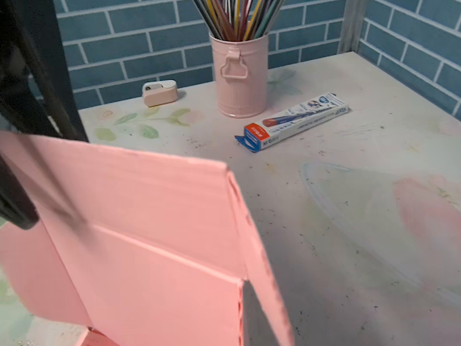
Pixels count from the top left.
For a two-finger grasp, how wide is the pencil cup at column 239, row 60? about 3.4 inches
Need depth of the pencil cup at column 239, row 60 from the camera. about 17.7 inches
